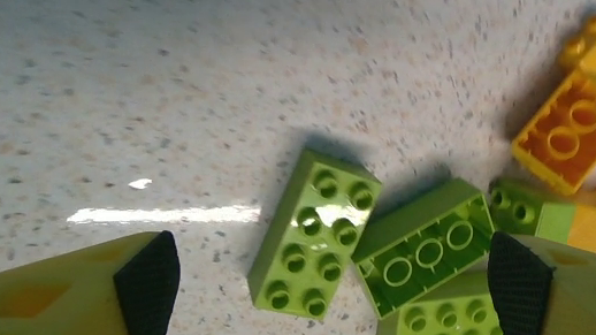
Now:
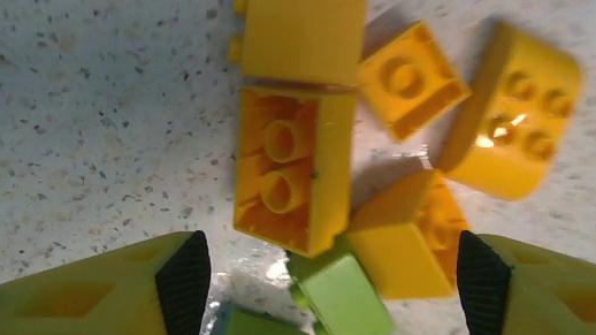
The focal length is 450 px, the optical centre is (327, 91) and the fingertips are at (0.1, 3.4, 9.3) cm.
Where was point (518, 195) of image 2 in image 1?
out of view
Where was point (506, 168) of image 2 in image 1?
out of view
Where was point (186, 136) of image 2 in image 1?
[504, 70]
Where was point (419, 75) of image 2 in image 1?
out of view
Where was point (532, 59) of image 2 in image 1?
out of view
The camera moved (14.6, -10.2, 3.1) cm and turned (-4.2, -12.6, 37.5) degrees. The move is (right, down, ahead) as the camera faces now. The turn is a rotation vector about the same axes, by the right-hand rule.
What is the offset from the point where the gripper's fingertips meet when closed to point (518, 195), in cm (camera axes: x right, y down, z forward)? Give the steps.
Match in image 1: out of view, so can't triangulate
Depth by eye: about 16.6 cm
Right of the camera = (x - centre x) * depth / focal length = (518 - 327) * 16.6 / 450 = 7.0 cm
Down from the camera = (y - centre y) * depth / focal length = (195 - 91) * 16.6 / 450 = 3.8 cm
Offset = (right, down, depth) - fingertips = (7.0, 3.8, 16.6) - (0.1, 3.4, 9.3) = (6.9, 0.4, 7.3) cm
Between the fingers? no
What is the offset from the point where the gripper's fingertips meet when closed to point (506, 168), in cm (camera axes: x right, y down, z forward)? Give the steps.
Match in image 1: out of view, so can't triangulate
Depth by eye: about 15.8 cm
Right of the camera = (x - centre x) * depth / focal length = (506 - 327) * 15.8 / 450 = 6.3 cm
Down from the camera = (y - centre y) * depth / focal length = (168 - 91) * 15.8 / 450 = 2.7 cm
Offset = (right, down, depth) - fingertips = (6.3, 2.7, 15.8) - (0.1, 3.4, 9.3) = (6.2, -0.7, 6.5) cm
Between the fingers? no
